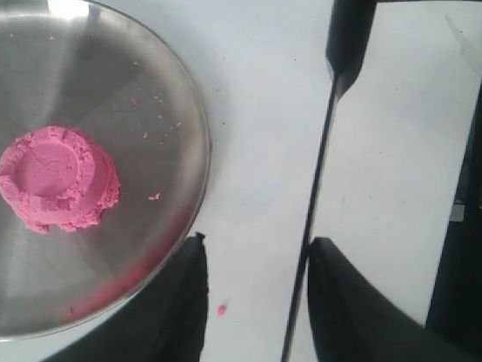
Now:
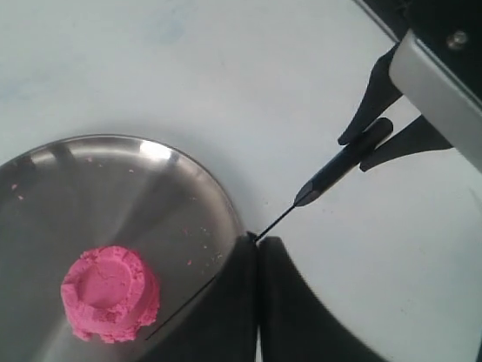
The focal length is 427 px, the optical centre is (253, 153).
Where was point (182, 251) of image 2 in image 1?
[134, 123]
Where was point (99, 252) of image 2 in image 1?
[32, 136]
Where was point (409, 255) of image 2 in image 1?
[384, 95]
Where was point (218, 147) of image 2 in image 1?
out of view
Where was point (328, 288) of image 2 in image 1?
[302, 141]
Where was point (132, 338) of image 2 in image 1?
[96, 222]
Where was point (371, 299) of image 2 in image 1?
[347, 146]
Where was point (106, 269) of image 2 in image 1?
[45, 153]
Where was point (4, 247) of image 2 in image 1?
out of view
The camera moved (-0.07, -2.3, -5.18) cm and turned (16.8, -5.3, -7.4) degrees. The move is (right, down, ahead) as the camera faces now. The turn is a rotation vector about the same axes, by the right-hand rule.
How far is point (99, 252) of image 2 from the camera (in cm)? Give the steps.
Match in image 1: (32, 136)
Lens distortion: small
With the camera's turn undone = (32, 136) rotated by (-16.8, 5.3, 7.4) degrees = (72, 235)
Shift in x = 72 - 99 = -27 px
Pixels from centre = 72 - 253 = -181 px
Depth = (focal length * move right - pixels from centre * move ahead) / shift = (427 * (-0.07) - (-181) * (-5.18)) / (-27) = (-29.89 - 937.58) / (-27) = -967.47 / (-27) = 35.8 cm
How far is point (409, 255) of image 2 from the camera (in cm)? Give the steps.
Match in image 1: (384, 95)
Lens distortion: small
With the camera's turn undone = (384, 95) rotated by (-16.8, 5.3, 7.4) degrees = (429, 242)
Shift in x = 429 - 409 = 20 px
Pixels from centre = 429 - 253 = 176 px
Depth = (focal length * move right - pixels from centre * move ahead) / shift = (427 * (-0.07) - 176 * (-5.18)) / 20 = (-29.89 - (-911.68)) / 20 = 881.79 / 20 = 44.1 cm
